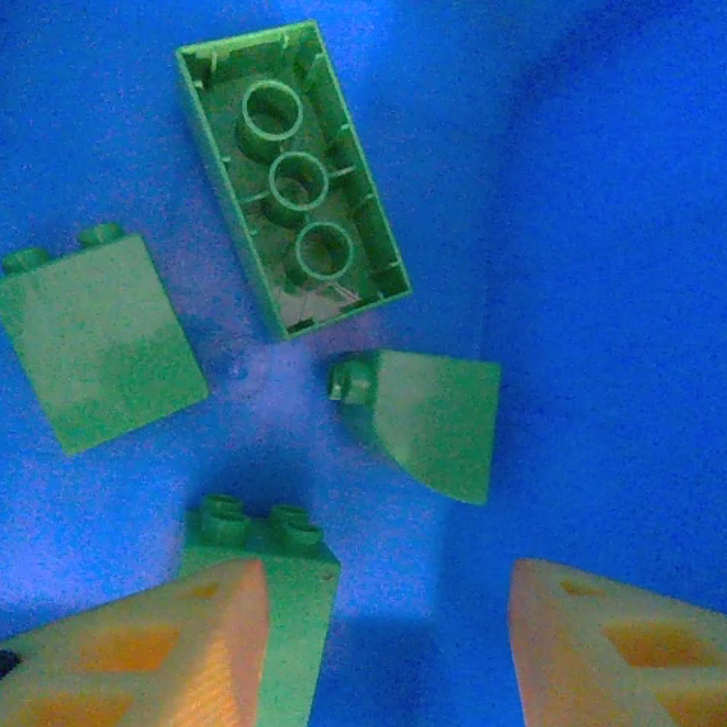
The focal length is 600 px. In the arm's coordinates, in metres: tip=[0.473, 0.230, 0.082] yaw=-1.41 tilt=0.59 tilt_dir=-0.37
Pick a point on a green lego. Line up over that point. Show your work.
Green lego: at (418, 408)
Going straight down, the gripper lands at: (335, 540)
Error right in the picture: about 0.018 m
Error up in the picture: about 0.028 m
Picture right, in the arm's axes = (cos(yaw), sin(yaw)) = (cos(-1.41), sin(-1.41)) = (0.160, -0.987)
Picture up, in the arm's axes = (-sin(yaw), cos(yaw)) = (0.987, 0.160)
Move = error right * picture right + error up * picture up = 0.018 * (0.160, -0.987) + 0.028 * (0.987, 0.160) = (0.031, -0.013) m
Target = tip + move = (0.473, 0.230) + (0.031, -0.013) = (0.504, 0.217) m
Length of the move = sqrt(0.031^2 + (-0.013)^2) = 0.034 m
Lined up to begin with (within 0.02 m)? 0.034 >= 0.02, so no
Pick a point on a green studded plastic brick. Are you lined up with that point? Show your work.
Green studded plastic brick: at (288, 165)
Going straight down, the gripper lands at: (335, 540)
Error right in the picture: about -0.008 m
Error up in the picture: about 0.083 m
Picture right, in the arm's axes = (cos(yaw), sin(yaw)) = (cos(-1.41), sin(-1.41)) = (0.160, -0.987)
Picture up, in the arm's axes = (-sin(yaw), cos(yaw)) = (0.987, 0.160)
Move = error right * picture right + error up * picture up = -0.008 * (0.160, -0.987) + 0.083 * (0.987, 0.160) = (0.081, 0.021) m
Target = tip + move = (0.473, 0.230) + (0.081, 0.021) = (0.554, 0.251) m
Length of the move = sqrt(0.081^2 + 0.021^2) = 0.084 m
Lined up (within 0.02 m)? 0.084 >= 0.02, so no
